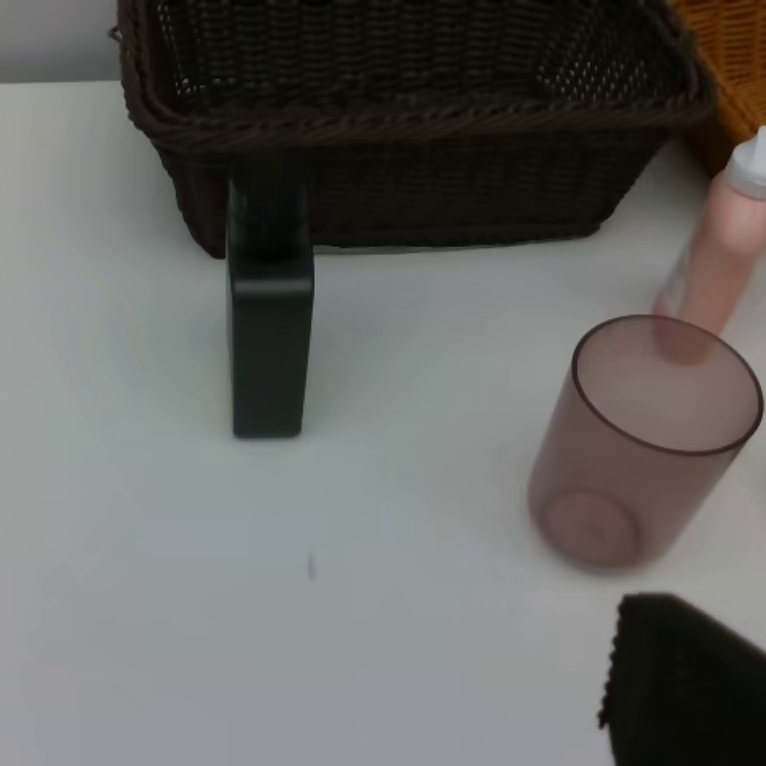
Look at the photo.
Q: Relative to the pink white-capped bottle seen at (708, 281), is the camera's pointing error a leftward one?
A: Yes
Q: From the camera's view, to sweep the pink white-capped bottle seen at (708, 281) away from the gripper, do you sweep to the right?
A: Yes
